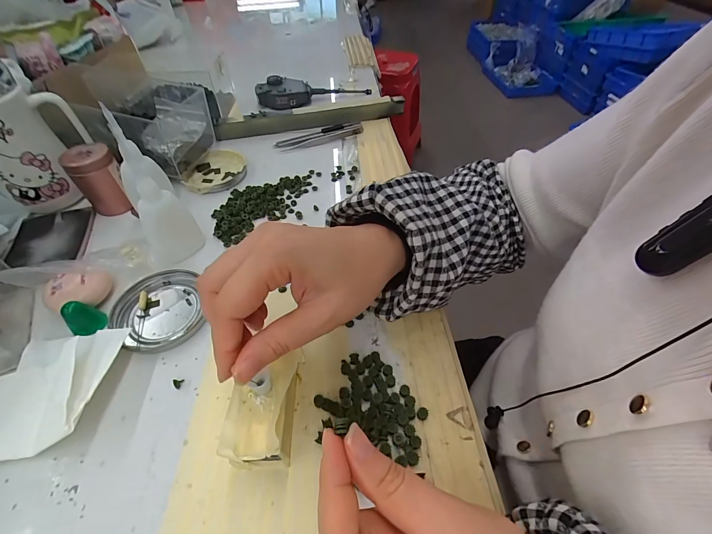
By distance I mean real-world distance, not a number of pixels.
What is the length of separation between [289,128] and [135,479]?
1.445 ft

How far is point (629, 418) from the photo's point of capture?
0.556 feet

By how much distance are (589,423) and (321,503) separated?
0.162m

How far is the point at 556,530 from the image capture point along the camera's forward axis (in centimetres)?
15.8

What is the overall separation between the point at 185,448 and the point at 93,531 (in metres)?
0.057

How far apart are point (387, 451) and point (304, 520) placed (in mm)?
62

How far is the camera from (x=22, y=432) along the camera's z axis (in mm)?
217

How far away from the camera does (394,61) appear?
1516mm

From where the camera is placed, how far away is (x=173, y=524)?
191mm

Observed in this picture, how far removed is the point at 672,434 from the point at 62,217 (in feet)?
1.733

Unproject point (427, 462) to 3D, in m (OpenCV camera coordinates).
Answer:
(0.046, 0.126, 0.210)

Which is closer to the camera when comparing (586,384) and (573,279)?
(586,384)

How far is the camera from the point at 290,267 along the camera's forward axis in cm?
17.3

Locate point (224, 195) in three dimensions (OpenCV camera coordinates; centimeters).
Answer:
(-15.5, -8.4, 38.7)

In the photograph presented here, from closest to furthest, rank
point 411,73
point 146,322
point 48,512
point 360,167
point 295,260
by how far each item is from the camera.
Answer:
1. point 295,260
2. point 48,512
3. point 146,322
4. point 360,167
5. point 411,73

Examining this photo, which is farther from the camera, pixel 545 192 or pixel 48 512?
pixel 545 192

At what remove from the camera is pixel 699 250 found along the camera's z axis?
0.513 ft

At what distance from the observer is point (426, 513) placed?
0.434 feet

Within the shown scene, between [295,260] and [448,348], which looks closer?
[295,260]

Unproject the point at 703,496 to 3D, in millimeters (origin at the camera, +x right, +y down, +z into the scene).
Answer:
(149, 98, 140)

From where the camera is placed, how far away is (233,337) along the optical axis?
17.4cm

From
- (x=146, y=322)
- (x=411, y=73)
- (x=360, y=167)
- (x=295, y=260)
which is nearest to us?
(x=295, y=260)

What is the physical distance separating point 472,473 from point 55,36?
2.361 ft
